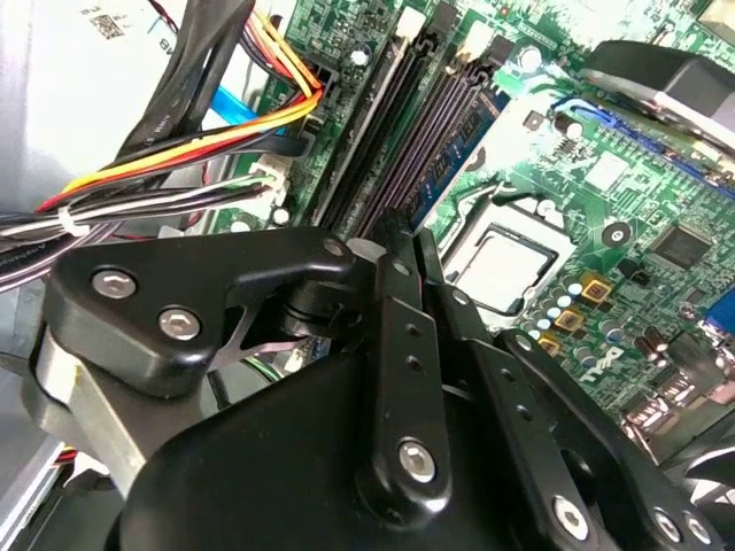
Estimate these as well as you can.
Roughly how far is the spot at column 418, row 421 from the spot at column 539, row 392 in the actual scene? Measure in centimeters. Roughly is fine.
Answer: Estimated: 5 cm.
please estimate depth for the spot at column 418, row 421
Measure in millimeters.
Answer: Looks like 74 mm.
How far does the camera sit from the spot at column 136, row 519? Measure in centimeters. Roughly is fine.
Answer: About 5 cm.
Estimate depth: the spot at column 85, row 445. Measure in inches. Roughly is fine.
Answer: Around 3 in.
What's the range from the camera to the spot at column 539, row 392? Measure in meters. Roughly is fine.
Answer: 0.11 m, roughly.
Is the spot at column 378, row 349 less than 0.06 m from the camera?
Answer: No.
